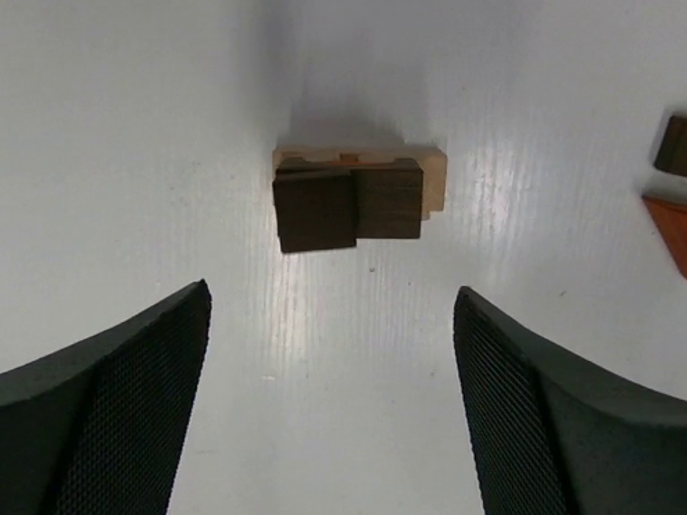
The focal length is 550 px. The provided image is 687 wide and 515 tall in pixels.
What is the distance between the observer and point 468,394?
13.3cm

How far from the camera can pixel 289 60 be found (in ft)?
0.885

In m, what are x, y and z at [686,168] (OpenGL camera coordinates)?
(0.180, 0.046, -0.277)

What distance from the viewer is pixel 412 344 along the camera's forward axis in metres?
0.327

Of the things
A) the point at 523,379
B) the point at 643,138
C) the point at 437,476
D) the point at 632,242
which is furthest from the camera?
the point at 437,476

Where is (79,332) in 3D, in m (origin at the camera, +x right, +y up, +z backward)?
(-0.155, -0.044, -0.323)

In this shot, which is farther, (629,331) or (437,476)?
(437,476)

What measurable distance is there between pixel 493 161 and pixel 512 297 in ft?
0.269

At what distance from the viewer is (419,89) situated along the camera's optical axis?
275 millimetres

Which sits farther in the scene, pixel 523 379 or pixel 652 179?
pixel 652 179

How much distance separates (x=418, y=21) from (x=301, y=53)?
6.0 cm

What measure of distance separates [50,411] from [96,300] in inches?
10.30

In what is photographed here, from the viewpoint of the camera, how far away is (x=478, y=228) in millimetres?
302

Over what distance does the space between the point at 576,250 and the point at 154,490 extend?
0.263 metres

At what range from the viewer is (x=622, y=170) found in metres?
0.290

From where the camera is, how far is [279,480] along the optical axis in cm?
36.2

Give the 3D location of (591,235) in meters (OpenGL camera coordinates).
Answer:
(0.140, 0.013, -0.303)

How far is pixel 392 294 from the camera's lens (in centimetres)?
31.5

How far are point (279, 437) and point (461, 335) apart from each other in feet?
0.782

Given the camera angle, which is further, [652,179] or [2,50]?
[652,179]

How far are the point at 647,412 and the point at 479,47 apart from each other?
0.784ft

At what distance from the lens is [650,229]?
302mm

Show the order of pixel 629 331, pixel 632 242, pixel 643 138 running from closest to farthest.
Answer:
pixel 643 138 → pixel 632 242 → pixel 629 331
